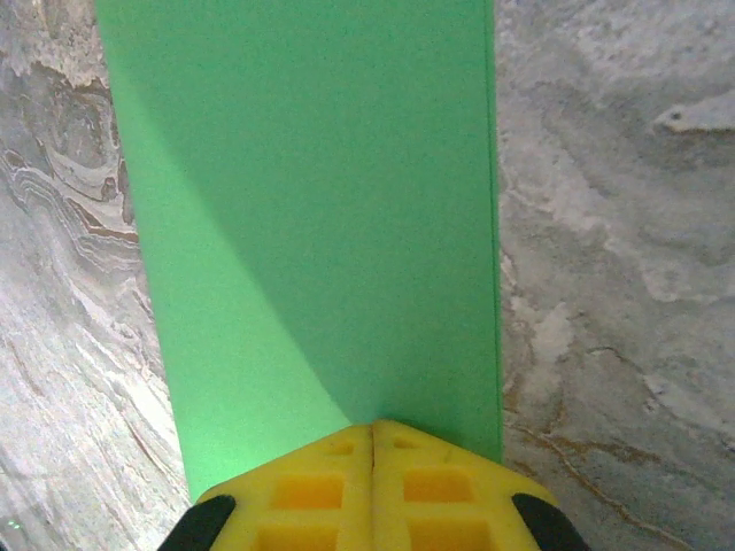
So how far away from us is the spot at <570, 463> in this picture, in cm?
7.3 cm

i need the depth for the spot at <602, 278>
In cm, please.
6.4 cm

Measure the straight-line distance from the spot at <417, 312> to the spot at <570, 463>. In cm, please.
3.5 cm

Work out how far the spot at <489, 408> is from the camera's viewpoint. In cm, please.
7.9 cm

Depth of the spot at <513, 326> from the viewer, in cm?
7.3 cm

